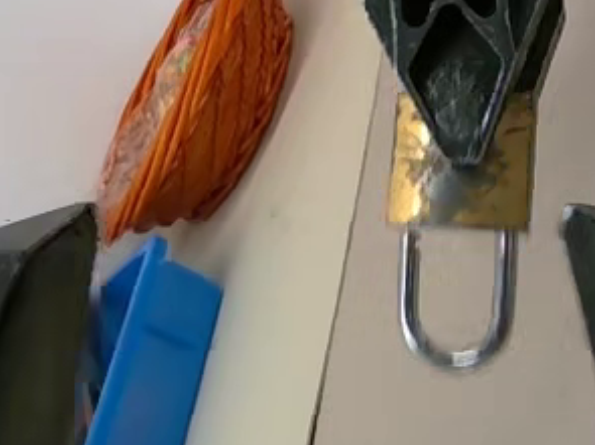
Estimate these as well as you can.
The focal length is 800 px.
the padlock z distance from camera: 12 cm
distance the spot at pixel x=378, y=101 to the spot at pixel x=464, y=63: 29 cm
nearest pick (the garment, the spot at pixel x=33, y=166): no garment in view
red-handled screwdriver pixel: not in view
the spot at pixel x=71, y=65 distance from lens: 74 cm
